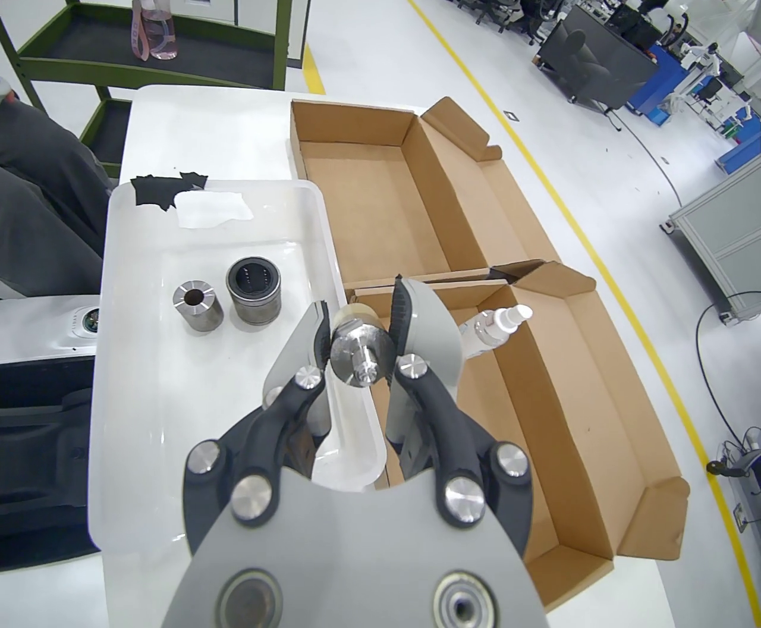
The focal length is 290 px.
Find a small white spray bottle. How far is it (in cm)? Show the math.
Position in the image: (490, 327)
Opposite edges: (489, 310), (502, 344)
Size in the image = √((502 − 489)² + (344 − 310)²) = 36 px
Real size ≈ 3.7 cm
Depth = focal length × real size / size in the image = 290 × 3.7 / 36 = 29.8 cm
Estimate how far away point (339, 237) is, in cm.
41.4
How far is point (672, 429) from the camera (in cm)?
128.3
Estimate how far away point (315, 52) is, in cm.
181.5
